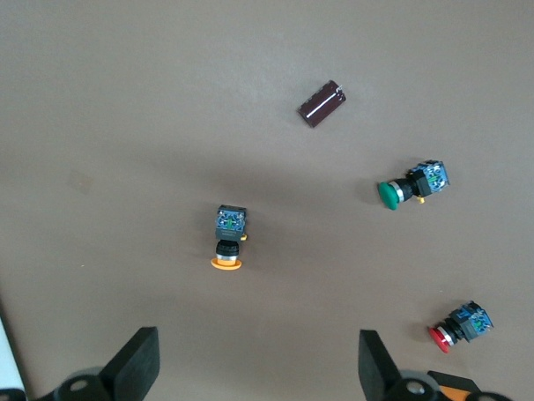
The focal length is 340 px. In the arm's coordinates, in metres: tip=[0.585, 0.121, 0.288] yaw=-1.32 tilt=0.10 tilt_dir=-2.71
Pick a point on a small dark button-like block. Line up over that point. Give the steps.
Small dark button-like block: at (330, 97)
Spot straight below the gripper: (269, 210)
Error right in the image ~ 0.072 m
Error up in the image ~ 0.137 m
Image right, in the arm's axes = (cos(yaw), sin(yaw)) = (cos(-1.32), sin(-1.32)) = (0.248, -0.969)
Image up, in the arm's axes = (-sin(yaw), cos(yaw)) = (0.969, 0.248)
Move = error right * image right + error up * image up = 0.072 * (0.248, -0.969) + 0.137 * (0.969, 0.248) = (0.151, -0.036) m
Goal = tip + move = (0.585, 0.121) + (0.151, -0.036) = (0.736, 0.085) m
Length of the move = sqrt(0.151**2 + (-0.036)**2) = 0.155 m
Lined up before the move (within 0.02 m)? 0.155 >= 0.02, so no
